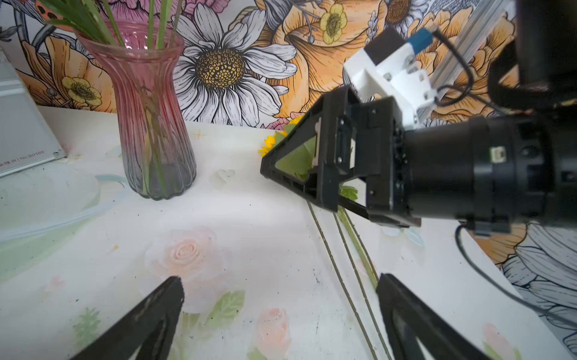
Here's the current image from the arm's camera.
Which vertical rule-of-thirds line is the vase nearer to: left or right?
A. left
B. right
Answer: A
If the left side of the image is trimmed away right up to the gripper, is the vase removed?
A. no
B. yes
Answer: B
